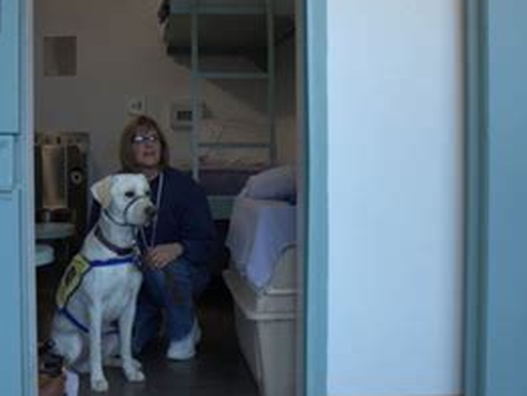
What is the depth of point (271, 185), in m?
3.057
